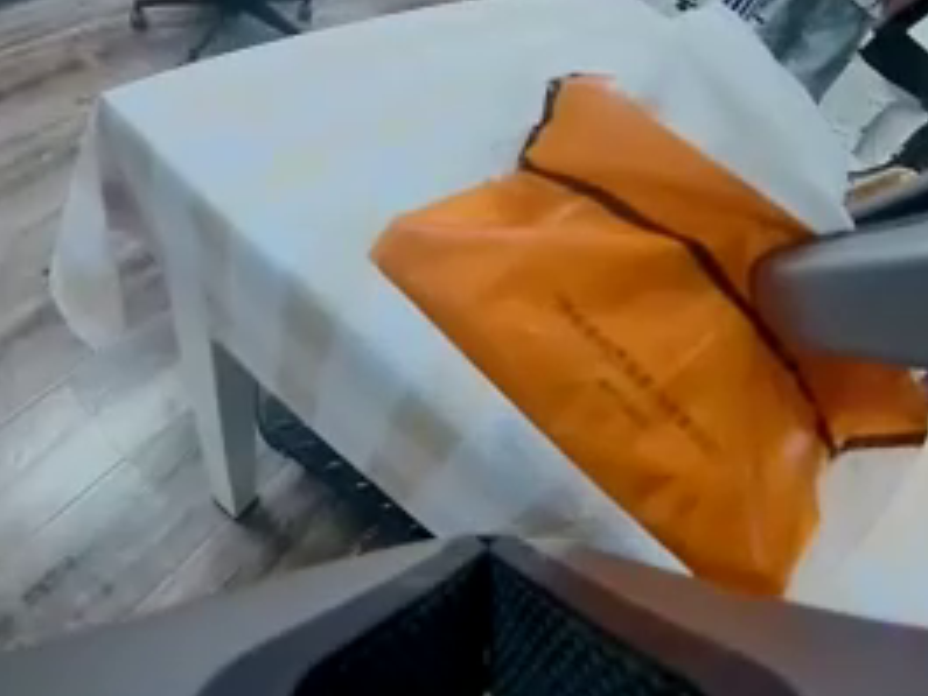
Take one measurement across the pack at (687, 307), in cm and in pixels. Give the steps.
Physical size ≈ 8.1 cm
Opposite edges: (552, 443), (785, 210)
Size in the image = √((785 - 552)² + (443 - 210)²) = 330 px
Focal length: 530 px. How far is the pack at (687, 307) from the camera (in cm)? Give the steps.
Distance from the camera = focal length · physical size / size in the image = 530 · 8.1 / 330 = 13.0 cm
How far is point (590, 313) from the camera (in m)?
0.126
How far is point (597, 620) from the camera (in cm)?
7.3
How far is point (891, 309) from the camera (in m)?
0.092
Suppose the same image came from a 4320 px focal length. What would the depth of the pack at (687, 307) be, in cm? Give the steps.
Distance from the camera = focal length · physical size / size in the image = 4320 · 8.1 / 330 = 106.0 cm
